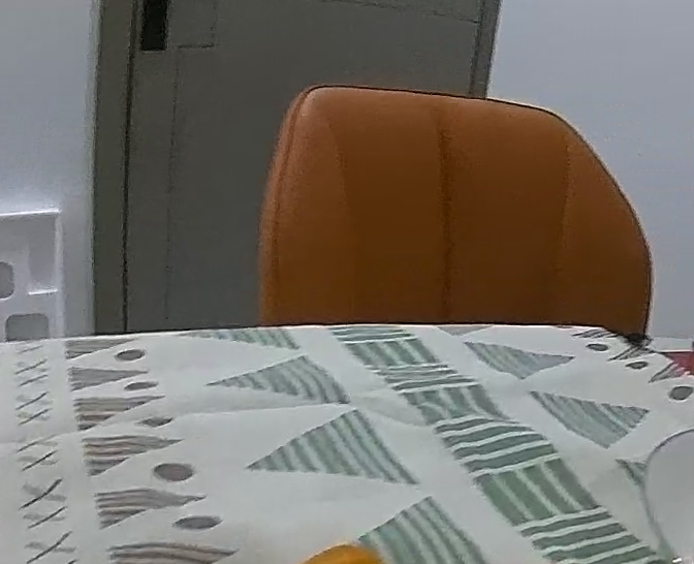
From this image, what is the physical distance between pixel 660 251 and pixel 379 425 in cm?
99.8

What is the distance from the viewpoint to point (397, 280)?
2.576 feet

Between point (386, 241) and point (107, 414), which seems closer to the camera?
point (107, 414)

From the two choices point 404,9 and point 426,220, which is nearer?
point 426,220

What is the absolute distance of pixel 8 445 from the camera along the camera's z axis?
1.142 ft

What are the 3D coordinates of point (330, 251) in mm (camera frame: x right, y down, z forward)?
(-15, -28, 710)

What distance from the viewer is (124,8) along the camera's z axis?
4.893ft

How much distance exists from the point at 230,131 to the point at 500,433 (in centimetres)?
135.4

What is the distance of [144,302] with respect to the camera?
5.548 ft

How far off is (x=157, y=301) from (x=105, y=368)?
1290 mm

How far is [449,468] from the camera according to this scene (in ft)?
1.198

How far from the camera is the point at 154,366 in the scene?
44.7 centimetres

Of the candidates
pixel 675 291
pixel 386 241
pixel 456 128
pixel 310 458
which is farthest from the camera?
pixel 675 291

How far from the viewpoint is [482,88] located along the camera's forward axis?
5.886 ft

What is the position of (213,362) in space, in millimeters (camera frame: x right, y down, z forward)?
(-80, 47, 457)

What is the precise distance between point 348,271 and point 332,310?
0.044 meters

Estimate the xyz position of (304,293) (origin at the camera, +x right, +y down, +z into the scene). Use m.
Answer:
(-0.038, 0.010, 0.687)

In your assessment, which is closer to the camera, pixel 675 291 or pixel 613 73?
pixel 675 291

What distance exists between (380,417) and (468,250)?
468 mm

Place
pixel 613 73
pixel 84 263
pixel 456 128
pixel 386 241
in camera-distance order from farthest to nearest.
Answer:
1. pixel 84 263
2. pixel 613 73
3. pixel 456 128
4. pixel 386 241

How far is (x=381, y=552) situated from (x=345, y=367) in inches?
7.06

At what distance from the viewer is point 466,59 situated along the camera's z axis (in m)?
1.757

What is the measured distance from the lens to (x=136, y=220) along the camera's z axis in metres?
1.636
